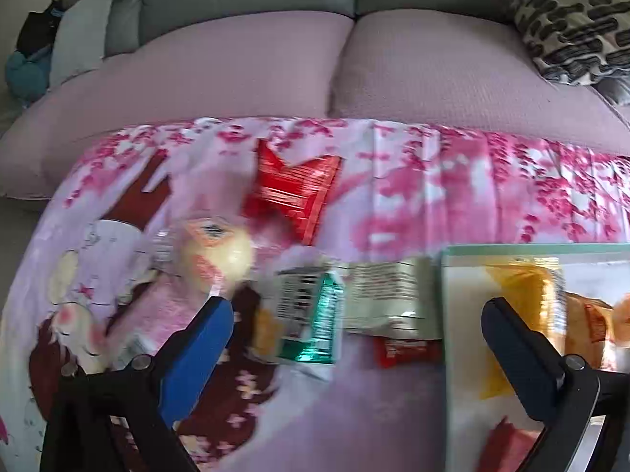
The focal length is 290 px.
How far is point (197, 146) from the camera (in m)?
0.30
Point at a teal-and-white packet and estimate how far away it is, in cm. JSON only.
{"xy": [314, 317], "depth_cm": 15.9}
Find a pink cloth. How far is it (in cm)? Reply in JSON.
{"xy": [405, 183], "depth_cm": 26.8}
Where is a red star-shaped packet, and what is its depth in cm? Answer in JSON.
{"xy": [290, 193], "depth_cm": 21.6}
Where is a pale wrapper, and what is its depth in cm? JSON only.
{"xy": [390, 293], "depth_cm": 18.6}
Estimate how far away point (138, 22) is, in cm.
66.5
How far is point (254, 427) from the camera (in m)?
0.15
